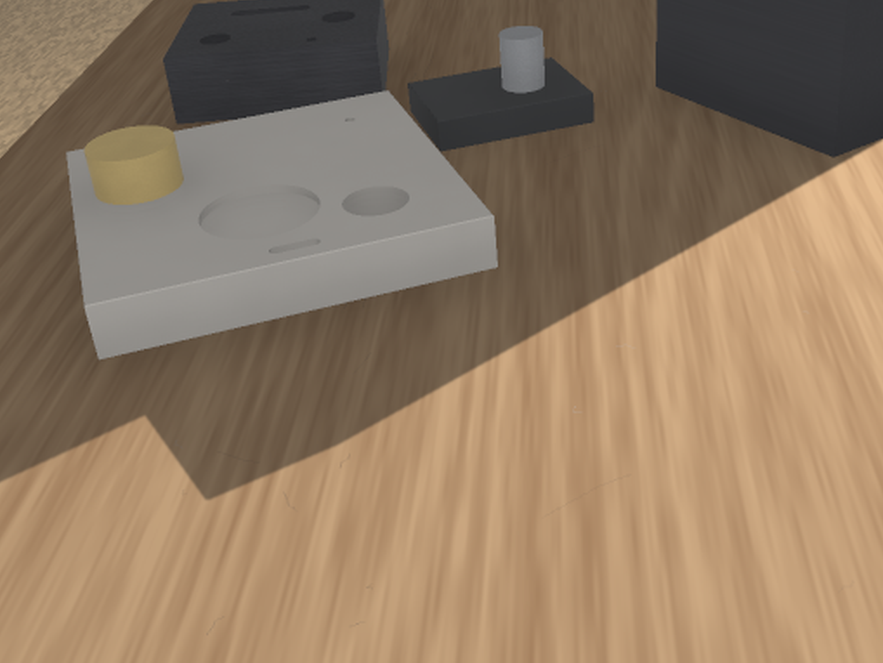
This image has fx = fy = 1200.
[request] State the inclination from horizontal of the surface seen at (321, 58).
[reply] 90°
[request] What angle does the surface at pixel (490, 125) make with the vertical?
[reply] 0°
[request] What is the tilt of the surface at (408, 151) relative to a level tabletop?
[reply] 0°
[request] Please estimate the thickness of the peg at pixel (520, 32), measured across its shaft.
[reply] 22 mm
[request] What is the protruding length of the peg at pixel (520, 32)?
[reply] 27 mm
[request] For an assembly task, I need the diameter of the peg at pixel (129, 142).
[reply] 38 mm
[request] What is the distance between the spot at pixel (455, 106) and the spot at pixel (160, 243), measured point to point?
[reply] 183 mm
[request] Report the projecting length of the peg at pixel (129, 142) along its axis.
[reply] 20 mm
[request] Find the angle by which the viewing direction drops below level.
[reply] 32°
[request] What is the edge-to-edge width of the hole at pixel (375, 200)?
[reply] 28 mm
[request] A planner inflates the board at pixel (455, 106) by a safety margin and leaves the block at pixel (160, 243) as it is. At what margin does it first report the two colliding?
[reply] 14 mm
